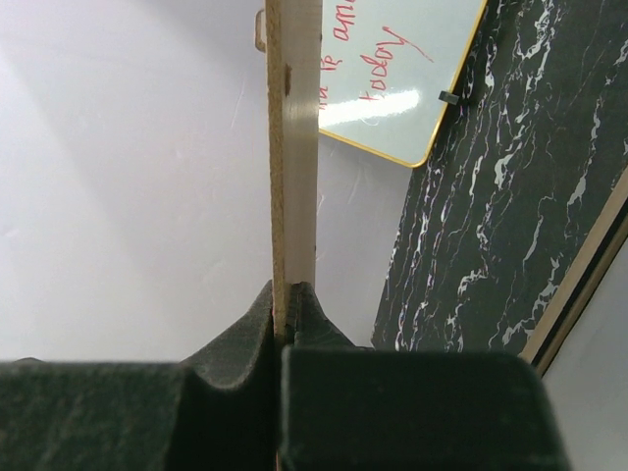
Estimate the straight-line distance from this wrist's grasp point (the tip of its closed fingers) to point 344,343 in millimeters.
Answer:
63

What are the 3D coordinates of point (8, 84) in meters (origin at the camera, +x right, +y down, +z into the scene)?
(-0.496, -0.244, 0.679)

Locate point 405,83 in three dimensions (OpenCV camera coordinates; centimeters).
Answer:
(13.8, -22.8, 64.3)

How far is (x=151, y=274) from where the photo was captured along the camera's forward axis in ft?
2.565

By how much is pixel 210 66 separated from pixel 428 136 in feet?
1.258

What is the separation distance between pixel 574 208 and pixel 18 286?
858 millimetres

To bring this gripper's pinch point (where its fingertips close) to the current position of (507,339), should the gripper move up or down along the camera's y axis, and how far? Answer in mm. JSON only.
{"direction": "down", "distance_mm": 90}

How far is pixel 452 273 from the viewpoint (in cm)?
57.3

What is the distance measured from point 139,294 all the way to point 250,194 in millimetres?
279

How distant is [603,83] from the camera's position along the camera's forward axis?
0.383m

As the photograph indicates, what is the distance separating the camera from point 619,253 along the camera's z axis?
1.105 feet

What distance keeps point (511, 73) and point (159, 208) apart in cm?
59.1

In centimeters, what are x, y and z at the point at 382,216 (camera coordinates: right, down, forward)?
(13.1, -3.7, 82.6)

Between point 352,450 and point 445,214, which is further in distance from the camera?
point 445,214

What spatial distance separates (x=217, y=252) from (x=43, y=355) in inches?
14.96

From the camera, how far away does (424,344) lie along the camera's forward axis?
2.027 feet

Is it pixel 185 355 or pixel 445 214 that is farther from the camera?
pixel 185 355

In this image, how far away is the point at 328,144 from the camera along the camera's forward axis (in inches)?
30.77

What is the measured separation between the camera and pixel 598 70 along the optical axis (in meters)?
0.392

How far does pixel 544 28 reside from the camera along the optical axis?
0.474 metres

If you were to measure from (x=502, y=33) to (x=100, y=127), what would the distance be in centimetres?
63.4

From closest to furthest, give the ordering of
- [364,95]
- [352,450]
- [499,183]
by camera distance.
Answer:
1. [352,450]
2. [499,183]
3. [364,95]

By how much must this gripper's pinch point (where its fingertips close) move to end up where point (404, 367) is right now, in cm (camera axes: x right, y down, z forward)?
(1.6, -0.9, -11.6)

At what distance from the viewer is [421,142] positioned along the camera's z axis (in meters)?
0.661

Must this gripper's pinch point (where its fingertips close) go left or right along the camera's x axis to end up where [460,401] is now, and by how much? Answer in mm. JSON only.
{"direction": "right", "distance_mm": 20}

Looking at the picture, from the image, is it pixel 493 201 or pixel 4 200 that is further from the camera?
pixel 4 200

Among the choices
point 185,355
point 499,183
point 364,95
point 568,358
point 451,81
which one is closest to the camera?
point 568,358
